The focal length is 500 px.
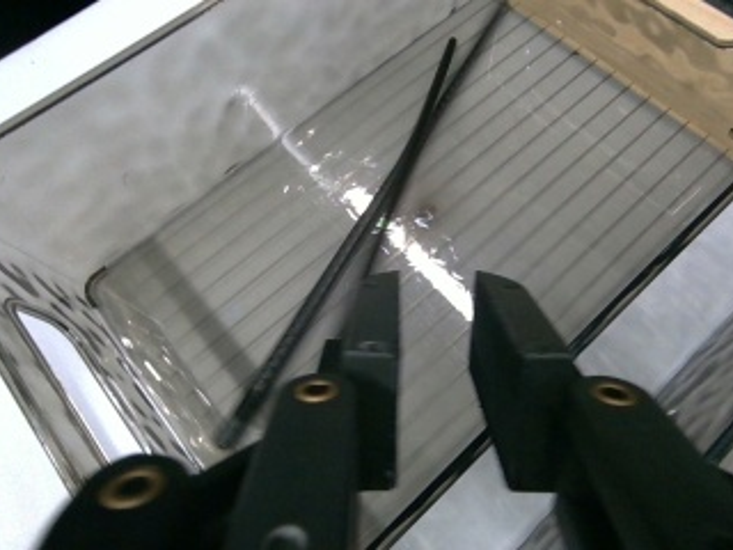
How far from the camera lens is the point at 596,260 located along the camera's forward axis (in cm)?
19.5

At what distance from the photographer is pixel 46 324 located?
15.6cm

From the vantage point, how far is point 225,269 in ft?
0.687

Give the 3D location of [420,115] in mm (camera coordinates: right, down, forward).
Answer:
(25, -73, 227)

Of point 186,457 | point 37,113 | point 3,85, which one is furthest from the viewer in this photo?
point 3,85

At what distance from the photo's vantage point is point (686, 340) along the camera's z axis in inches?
7.12

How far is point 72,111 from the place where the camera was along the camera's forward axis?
0.158 m

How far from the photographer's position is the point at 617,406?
0.208ft

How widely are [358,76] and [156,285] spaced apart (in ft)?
0.429

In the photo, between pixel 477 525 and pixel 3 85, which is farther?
pixel 3 85

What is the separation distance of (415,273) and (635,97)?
0.132 m

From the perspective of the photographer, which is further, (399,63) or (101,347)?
(399,63)

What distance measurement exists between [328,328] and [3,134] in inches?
4.74

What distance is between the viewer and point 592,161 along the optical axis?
0.692 feet

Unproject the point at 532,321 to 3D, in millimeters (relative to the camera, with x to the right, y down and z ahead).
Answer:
(27, 8, 81)

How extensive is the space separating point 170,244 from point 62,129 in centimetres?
6.6

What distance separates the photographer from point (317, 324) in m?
0.197
